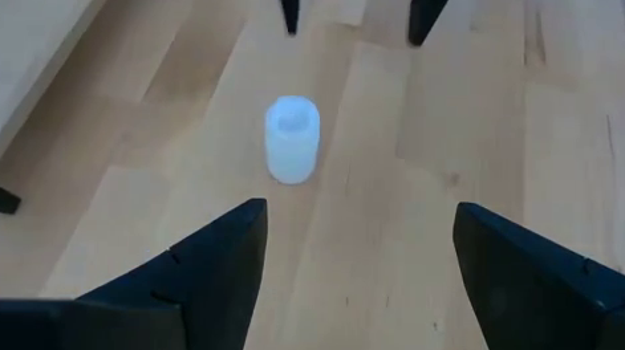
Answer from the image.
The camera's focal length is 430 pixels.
is the small whitish bottle at (291, 141) left of the jaws
(yes/no) -> Yes.
how far in front of the tool tip is the small whitish bottle at (291, 141), along the approach -> 13.5 cm.
